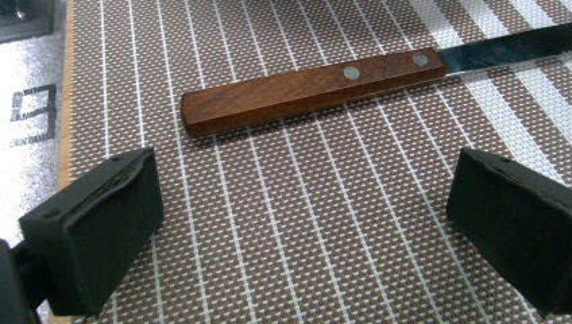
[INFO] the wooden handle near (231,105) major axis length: 9.7 centimeters
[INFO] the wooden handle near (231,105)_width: 1.5 centimeters
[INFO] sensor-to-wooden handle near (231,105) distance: 10.0 centimeters
